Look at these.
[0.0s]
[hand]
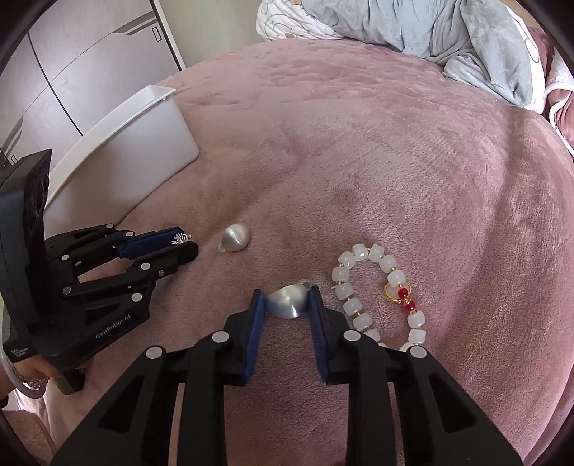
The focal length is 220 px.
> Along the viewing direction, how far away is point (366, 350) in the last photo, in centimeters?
~6.9 centimetres
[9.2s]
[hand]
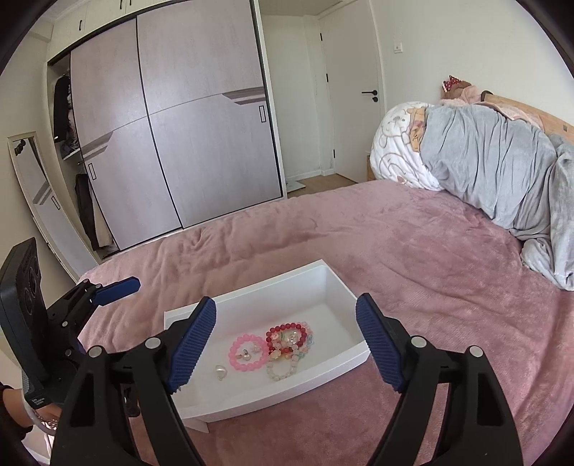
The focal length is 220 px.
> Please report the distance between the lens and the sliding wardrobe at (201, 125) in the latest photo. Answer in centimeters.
~140.2 centimetres
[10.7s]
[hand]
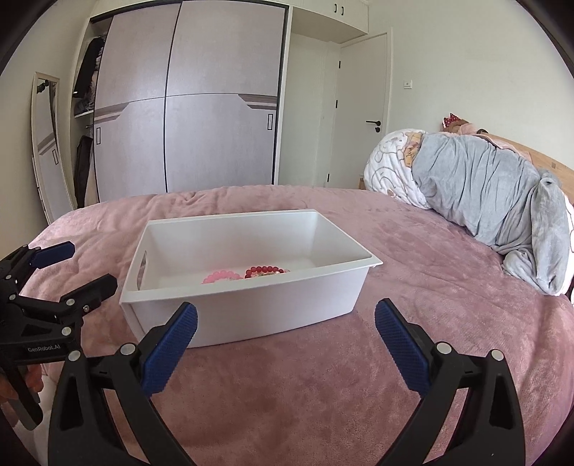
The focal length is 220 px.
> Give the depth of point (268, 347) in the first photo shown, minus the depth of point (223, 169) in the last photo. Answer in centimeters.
-156.8 centimetres
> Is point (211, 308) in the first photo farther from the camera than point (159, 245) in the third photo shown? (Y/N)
N
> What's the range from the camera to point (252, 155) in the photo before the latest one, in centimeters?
~166.6 centimetres
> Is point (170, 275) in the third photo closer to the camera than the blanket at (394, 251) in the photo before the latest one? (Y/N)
Y
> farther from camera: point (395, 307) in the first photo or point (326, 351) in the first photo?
point (395, 307) in the first photo
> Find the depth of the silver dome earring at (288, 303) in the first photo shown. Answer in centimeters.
~11.4 centimetres
